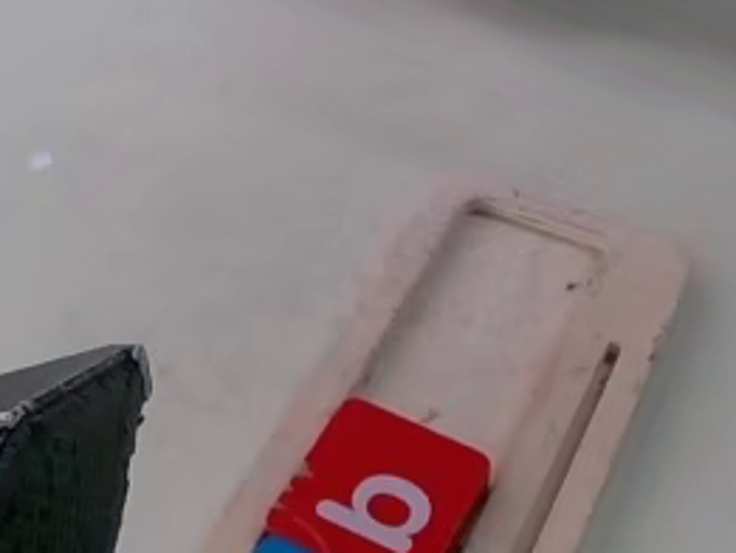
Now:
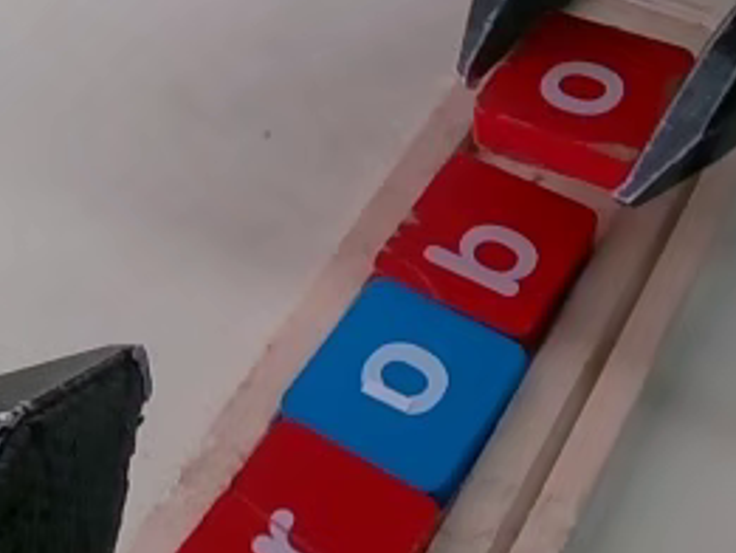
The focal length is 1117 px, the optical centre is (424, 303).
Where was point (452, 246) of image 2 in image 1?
[345, 501]
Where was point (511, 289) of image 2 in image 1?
[405, 545]
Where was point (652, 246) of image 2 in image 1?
[547, 488]
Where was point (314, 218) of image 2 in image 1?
[207, 465]
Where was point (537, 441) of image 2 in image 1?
out of view
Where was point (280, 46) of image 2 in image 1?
[176, 278]
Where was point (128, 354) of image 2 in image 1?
on the gripper
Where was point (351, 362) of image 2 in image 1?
out of view
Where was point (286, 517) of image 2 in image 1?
out of view
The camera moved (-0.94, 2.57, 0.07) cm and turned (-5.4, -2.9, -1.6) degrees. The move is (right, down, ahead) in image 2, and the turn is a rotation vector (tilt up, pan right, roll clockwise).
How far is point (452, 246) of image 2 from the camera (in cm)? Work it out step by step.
In image 1: (345, 501)
Lens distortion: small
With the camera's turn undone = (345, 501) rotated by (5.4, 2.9, 1.6) degrees = (398, 392)
Parallax in y = 392 − 246 = 146 px
Pixels from centre = 392 − 303 = 89 px
Depth = (focal length × move down − pixels from centre × move ahead) ÷ parallax = (1117 × 2.57 − 89 × 0.07) ÷ 146 = (2870.69 − 6.23) ÷ 146 = 2864.46 ÷ 146 = 19.6 cm
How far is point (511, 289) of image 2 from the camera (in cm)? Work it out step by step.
In image 1: (405, 545)
Lens distortion: small
With the camera's turn undone = (405, 545) rotated by (5.4, 2.9, 1.6) degrees = (456, 437)
Parallax in y = 437 − 289 = 148 px
Pixels from centre = 437 − 303 = 134 px
Depth = (focal length × move down − pixels from centre × move ahead) ÷ parallax = (1117 × 2.57 − 134 × 0.07) ÷ 148 = (2870.69 − 9.38) ÷ 148 = 2861.31 ÷ 148 = 19.3 cm
